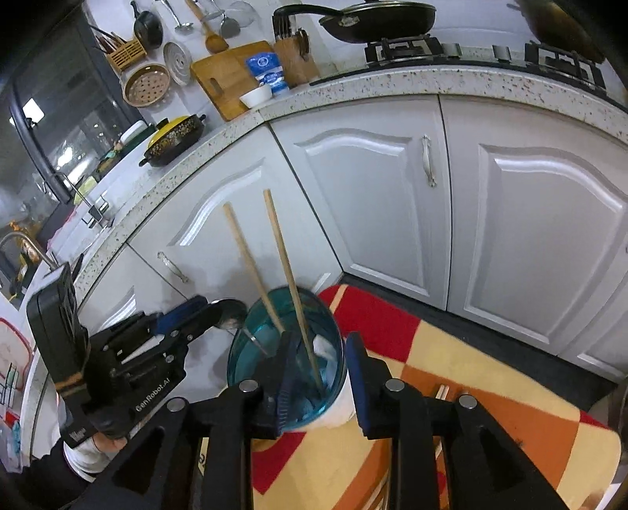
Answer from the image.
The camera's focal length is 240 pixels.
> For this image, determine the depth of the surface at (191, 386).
636 millimeters
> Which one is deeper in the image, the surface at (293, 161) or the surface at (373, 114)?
the surface at (293, 161)
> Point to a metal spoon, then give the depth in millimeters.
(232, 314), 201 millimeters
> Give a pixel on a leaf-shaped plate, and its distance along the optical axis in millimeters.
not in view
